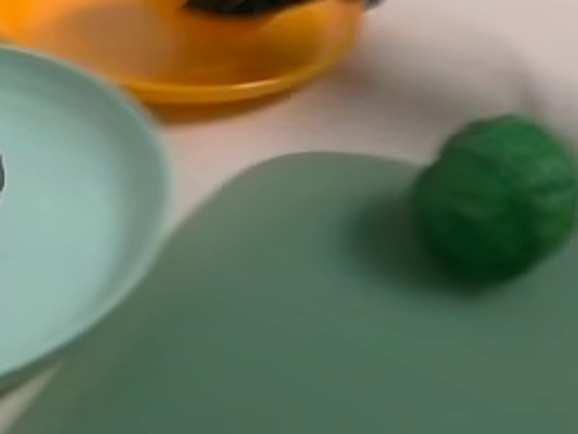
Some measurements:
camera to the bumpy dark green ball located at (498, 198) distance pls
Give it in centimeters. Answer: Close to 27.9 cm.
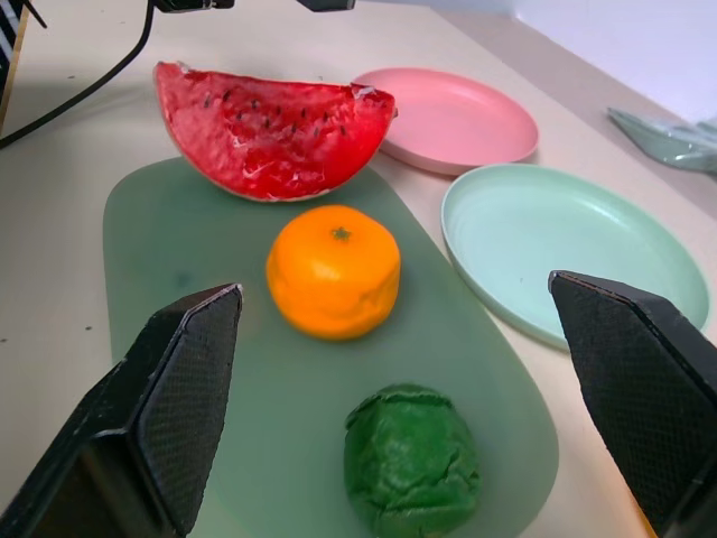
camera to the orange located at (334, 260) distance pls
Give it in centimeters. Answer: Close to 21.5 cm.
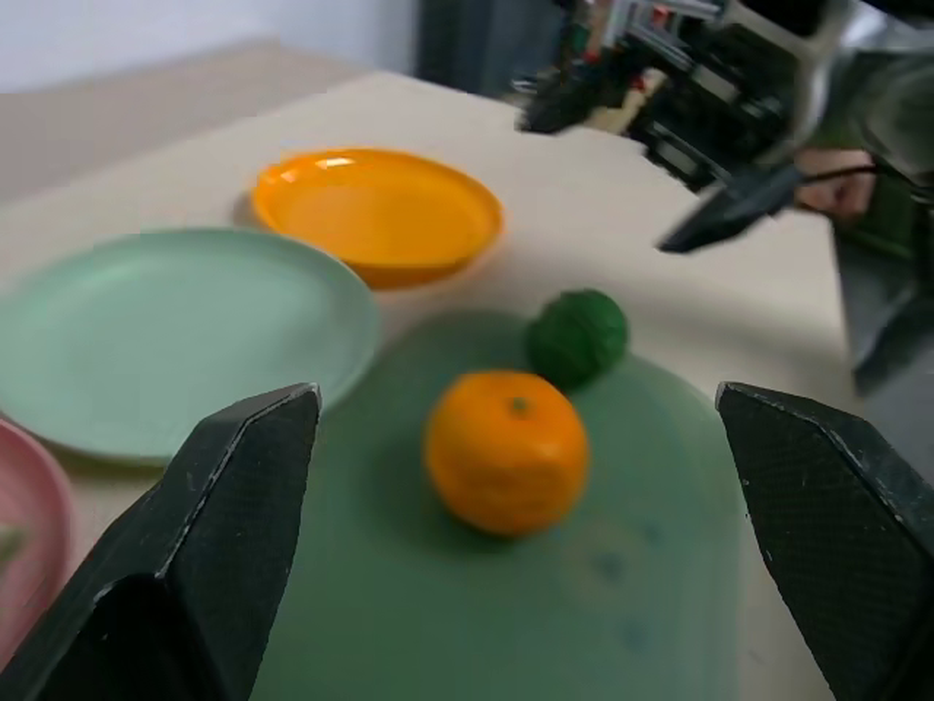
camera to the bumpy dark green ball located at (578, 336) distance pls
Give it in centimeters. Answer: Close to 30.8 cm.
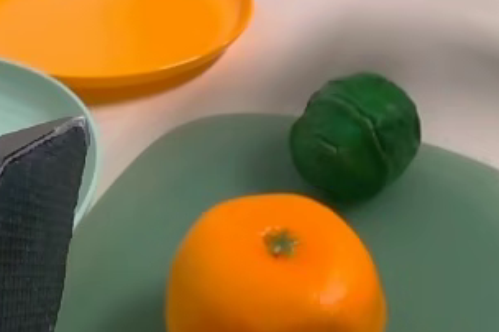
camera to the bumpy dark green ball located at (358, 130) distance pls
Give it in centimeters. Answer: Close to 28.1 cm.
